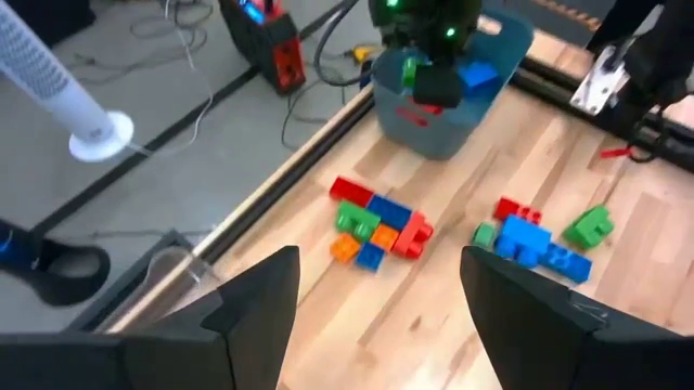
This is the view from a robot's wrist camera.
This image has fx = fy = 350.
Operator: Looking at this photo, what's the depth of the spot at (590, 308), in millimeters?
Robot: 66
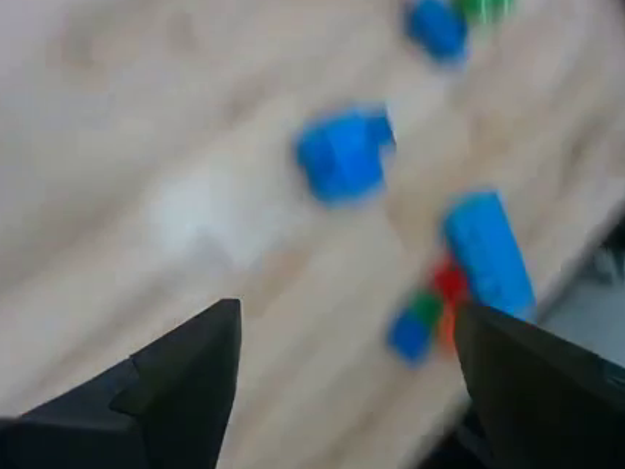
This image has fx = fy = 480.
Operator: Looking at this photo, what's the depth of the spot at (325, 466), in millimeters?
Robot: 436
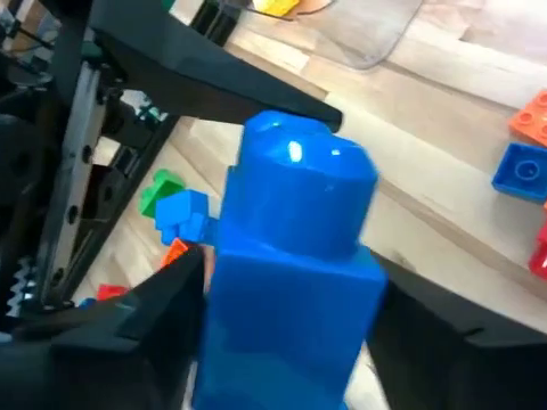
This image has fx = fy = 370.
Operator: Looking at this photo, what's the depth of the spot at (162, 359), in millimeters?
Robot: 64
